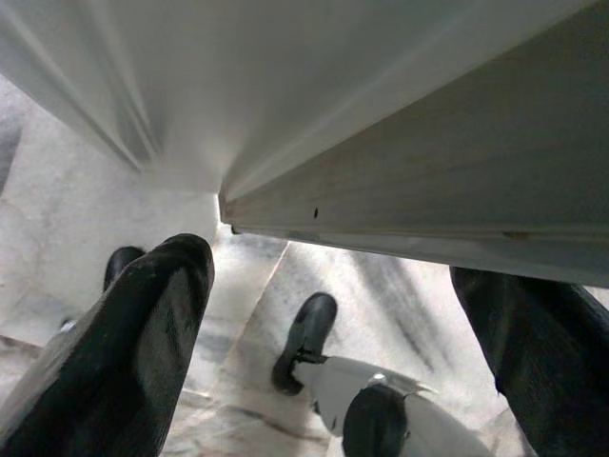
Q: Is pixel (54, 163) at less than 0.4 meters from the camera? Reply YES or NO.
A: NO.
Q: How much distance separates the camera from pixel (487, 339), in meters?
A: Approximately 0.084 meters.
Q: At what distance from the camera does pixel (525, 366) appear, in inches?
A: Approximately 2.8 inches.
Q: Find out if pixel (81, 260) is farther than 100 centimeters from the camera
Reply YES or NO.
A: NO.
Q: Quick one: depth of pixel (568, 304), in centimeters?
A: Roughly 6.8 centimeters from the viewpoint.
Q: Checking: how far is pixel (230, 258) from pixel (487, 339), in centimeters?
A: Straight line: 56.5 centimeters.
